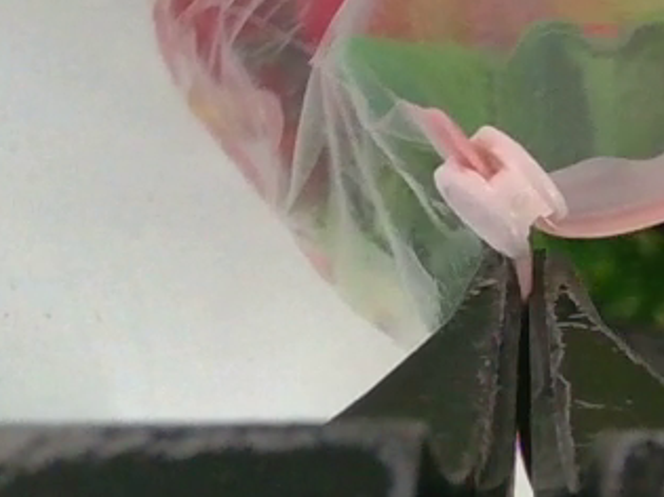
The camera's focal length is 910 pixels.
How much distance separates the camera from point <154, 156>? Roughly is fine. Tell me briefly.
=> Around 43 centimeters.
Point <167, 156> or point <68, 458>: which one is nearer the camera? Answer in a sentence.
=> Point <68, 458> is nearer the lens.
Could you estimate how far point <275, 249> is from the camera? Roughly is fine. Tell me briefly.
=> Estimated at 44 centimeters.
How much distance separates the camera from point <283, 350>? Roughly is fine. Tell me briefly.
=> Around 44 centimeters.
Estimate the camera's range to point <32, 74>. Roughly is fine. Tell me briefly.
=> Looks like 42 centimeters.
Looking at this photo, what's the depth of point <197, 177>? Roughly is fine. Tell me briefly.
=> Somewhere near 43 centimeters.
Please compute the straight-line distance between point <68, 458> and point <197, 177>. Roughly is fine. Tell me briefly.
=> Around 40 centimeters.
